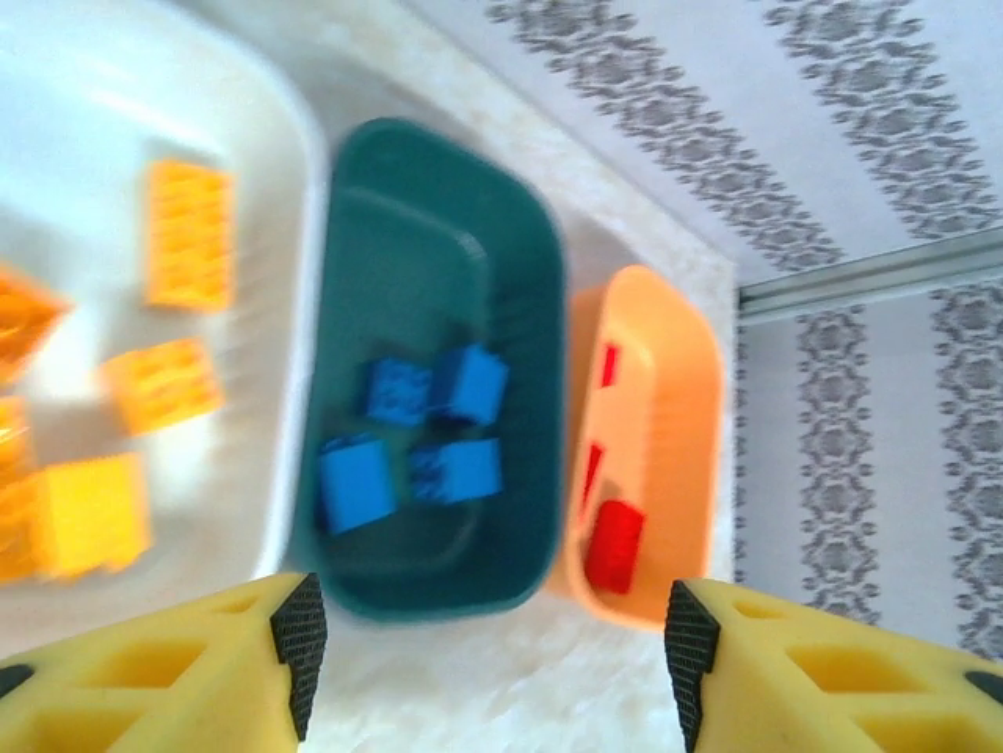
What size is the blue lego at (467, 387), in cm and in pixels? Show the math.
True span: about 4.5 cm
Opposite edges: (461, 419), (477, 345)
Span in pixels = sqrt((477 - 461)^2 + (419 - 345)^2) = 76 px
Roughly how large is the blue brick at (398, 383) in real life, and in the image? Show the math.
True span: about 3.4 cm
Opposite edges: (393, 422), (402, 362)
Span in pixels = sqrt((402 - 393)^2 + (422 - 362)^2) = 61 px
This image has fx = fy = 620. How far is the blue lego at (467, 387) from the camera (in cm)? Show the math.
Distance from the camera = focal length * true span / span in pixels = 620 * 4.5 / 76 = 36.7 cm
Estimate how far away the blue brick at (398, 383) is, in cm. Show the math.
Distance from the camera = focal length * true span / span in pixels = 620 * 3.4 / 61 = 34.6 cm
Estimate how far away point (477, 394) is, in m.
0.364
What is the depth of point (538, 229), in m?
0.384
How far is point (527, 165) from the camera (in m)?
0.473
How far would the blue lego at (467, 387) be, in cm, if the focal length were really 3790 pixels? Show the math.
Distance from the camera = focal length * true span / span in pixels = 3790 * 4.5 / 76 = 224.4 cm
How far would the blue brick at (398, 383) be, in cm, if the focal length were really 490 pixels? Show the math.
Distance from the camera = focal length * true span / span in pixels = 490 * 3.4 / 61 = 27.3 cm
